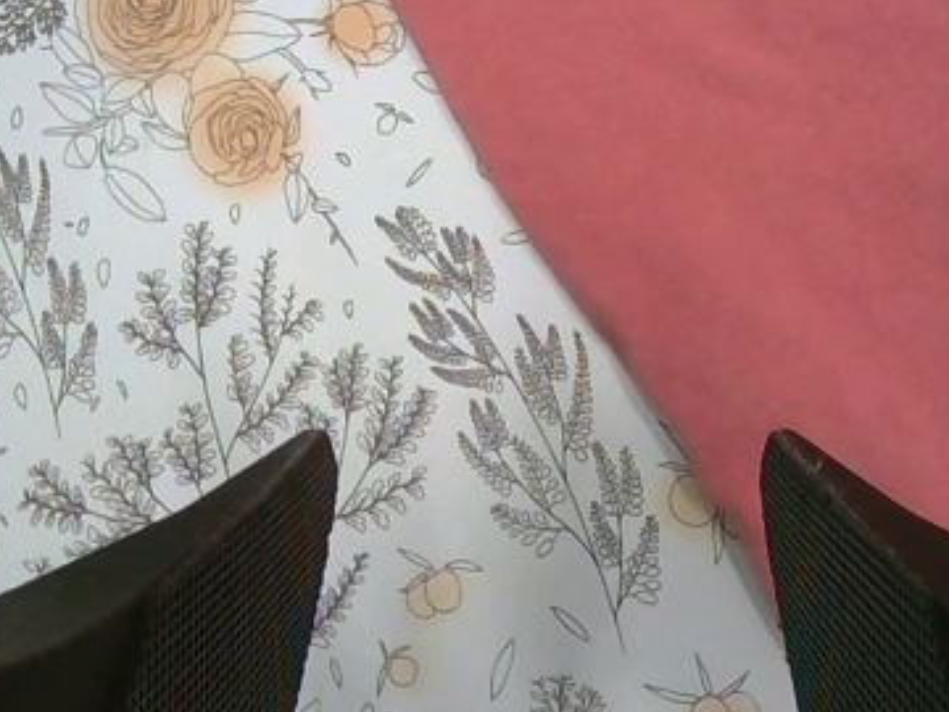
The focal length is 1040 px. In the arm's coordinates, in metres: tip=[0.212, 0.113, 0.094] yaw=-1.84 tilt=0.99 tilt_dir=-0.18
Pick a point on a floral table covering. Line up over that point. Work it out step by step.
Floral table covering: pixel (159, 212)
Going straight down, the gripper lands at: (602, 451)
Gap right in the picture ≈ -0.109 m
Gap up in the picture ≈ 0.057 m
Picture right, in the arm's axes = (cos(yaw), sin(yaw)) = (cos(-1.84), sin(-1.84)) = (-0.266, -0.964)
Picture up, in the arm's axes = (-sin(yaw), cos(yaw)) = (0.964, -0.266)
Move = gap right × picture right + gap up × picture up = -0.109 × (-0.266, -0.964) + 0.057 × (0.964, -0.266) = (0.084, 0.090) m
Goal = tip + move = (0.212, 0.113) + (0.084, 0.090) = (0.296, 0.203) m
Length of the move = √(0.084² + 0.090²) = 0.123 m
Lined up before the move (within 0.02 m)? 0.123 ≥ 0.02, so no
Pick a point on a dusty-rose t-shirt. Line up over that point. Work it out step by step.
Dusty-rose t-shirt: pixel (913, 40)
Going straight down, the gripper lands at: (602, 451)
Gap right in the picture ≈ 0.070 m
Gap up in the picture ≈ 0.090 m
Picture right, in the arm's axes = (cos(yaw), sin(yaw)) = (cos(-1.84), sin(-1.84)) = (-0.266, -0.964)
Picture up, in the arm's axes = (-sin(yaw), cos(yaw)) = (0.964, -0.266)
Move = gap right × picture right + gap up × picture up = 0.070 × (-0.266, -0.964) + 0.090 × (0.964, -0.266) = (0.068, -0.091) m
Goal = tip + move = (0.212, 0.113) + (0.068, -0.091) = (0.280, 0.022) m
Length of the move = √(0.068² + (-0.091)²) = 0.114 m
Lined up before the move (within 0.02 m)? 0.114 ≥ 0.02, so no
